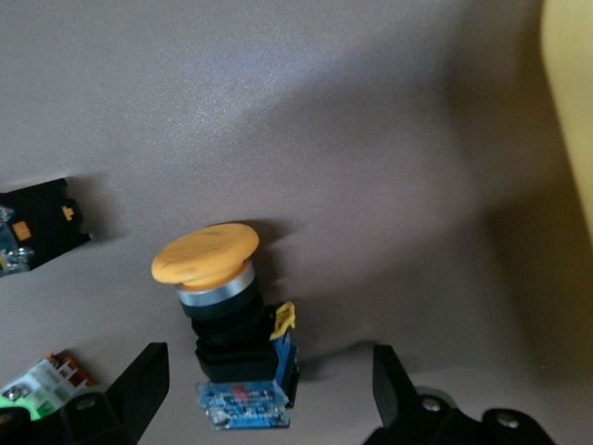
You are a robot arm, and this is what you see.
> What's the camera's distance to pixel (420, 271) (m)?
It's roughly 0.138 m from the lens.
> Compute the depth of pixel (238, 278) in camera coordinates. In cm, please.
The camera is 12.6 cm from pixel (238, 278).
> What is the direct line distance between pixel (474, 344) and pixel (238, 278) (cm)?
They're about 9.8 cm apart.
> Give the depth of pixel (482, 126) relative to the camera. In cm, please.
Maybe 11.7 cm.
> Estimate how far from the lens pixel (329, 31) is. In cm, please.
Somewhere near 11.8 cm.
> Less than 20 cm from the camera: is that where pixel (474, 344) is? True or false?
true
